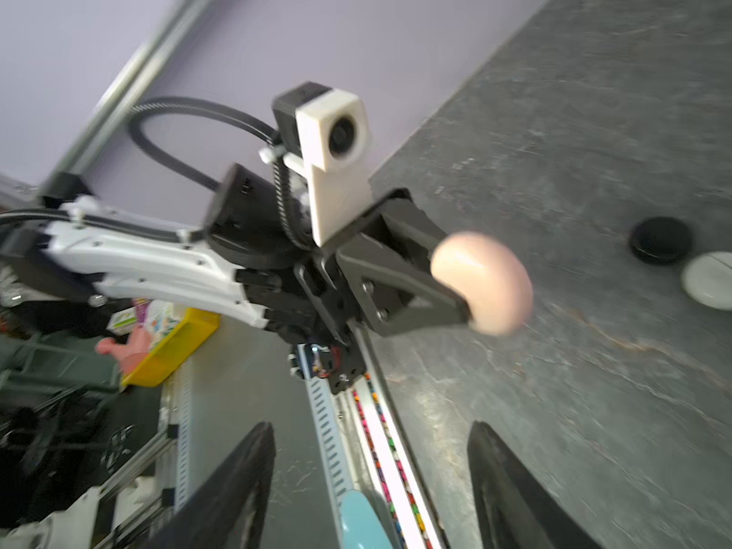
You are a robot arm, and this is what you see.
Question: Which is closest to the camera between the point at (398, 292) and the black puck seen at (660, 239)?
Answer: The point at (398, 292).

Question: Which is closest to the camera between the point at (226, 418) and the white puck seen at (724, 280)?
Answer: The white puck seen at (724, 280).

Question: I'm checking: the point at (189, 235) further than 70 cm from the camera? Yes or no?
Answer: No.

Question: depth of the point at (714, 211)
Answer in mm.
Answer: About 305 mm.

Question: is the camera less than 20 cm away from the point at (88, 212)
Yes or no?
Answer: No.

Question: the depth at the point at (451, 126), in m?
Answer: About 0.570 m.

